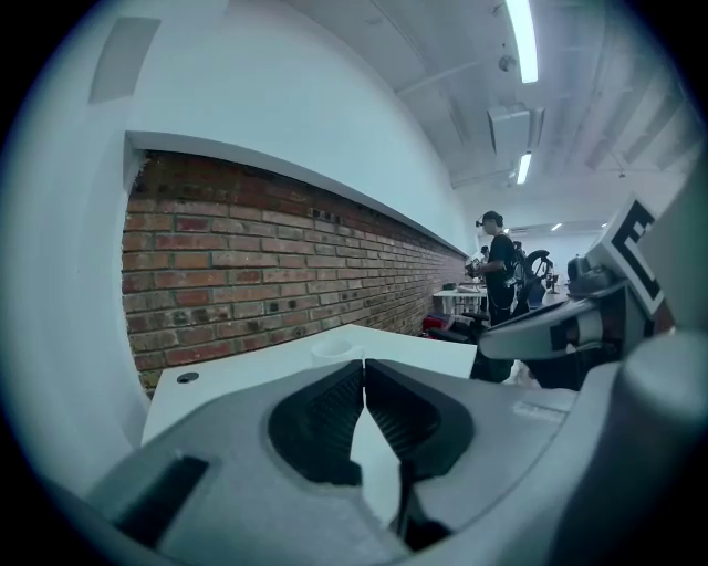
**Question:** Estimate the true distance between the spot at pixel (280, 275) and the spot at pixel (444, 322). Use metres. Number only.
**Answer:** 1.529

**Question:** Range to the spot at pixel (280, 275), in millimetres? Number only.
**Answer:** 624

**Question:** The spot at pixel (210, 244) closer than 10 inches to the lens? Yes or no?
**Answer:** No.

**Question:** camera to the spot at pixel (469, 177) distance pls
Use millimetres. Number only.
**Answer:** 2768

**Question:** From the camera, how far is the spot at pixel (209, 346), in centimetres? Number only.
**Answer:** 42.0

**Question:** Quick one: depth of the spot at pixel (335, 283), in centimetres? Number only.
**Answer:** 83.1

